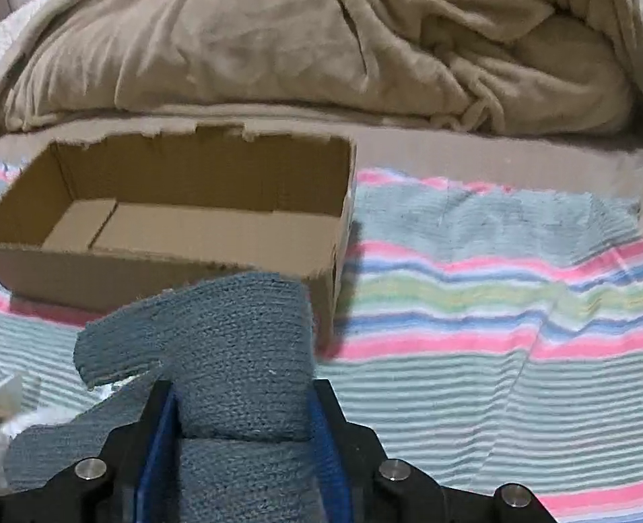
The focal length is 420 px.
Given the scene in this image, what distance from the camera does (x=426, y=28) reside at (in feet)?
1.344

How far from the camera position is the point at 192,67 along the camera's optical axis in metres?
0.451

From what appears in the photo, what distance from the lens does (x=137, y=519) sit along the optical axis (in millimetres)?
58

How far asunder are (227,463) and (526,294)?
0.225 meters

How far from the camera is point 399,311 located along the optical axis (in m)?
0.239

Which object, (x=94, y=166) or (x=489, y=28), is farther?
(x=489, y=28)

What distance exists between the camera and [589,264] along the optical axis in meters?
0.280

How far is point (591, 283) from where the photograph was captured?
26.8 centimetres

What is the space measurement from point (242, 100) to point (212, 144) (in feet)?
0.755

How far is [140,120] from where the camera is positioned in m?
0.495

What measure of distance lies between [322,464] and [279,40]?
1.468 feet

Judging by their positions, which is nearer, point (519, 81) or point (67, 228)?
point (67, 228)

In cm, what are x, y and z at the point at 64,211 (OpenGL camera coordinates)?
(-22.6, 4.8, -31.7)

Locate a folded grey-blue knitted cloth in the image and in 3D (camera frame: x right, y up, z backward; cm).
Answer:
(227,381), at (-2.5, -3.3, -10.9)

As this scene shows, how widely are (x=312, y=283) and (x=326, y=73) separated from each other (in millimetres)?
327

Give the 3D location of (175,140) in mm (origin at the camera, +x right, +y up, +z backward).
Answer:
(-104, 90, -281)

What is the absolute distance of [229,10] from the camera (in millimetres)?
419

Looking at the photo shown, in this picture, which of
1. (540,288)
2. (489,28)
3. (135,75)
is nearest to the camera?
(540,288)
